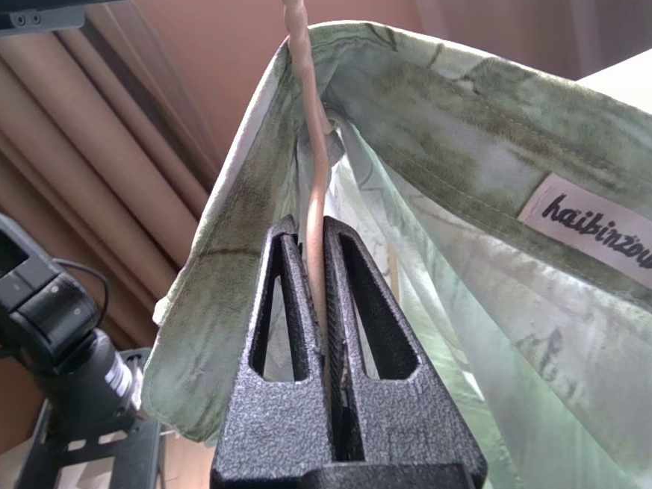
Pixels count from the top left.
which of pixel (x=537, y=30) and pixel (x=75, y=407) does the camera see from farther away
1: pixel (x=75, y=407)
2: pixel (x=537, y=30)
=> 2
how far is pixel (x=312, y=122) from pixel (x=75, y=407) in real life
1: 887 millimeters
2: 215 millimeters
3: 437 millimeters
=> 3
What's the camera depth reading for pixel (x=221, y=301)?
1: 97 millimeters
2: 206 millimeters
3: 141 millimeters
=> 3
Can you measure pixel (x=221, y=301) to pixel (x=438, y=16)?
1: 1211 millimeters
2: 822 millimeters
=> 1
